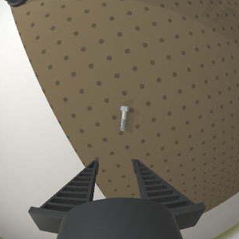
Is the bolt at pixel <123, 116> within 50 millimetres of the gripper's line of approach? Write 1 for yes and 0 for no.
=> 1
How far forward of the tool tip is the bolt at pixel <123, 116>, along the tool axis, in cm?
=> About 24 centimetres.
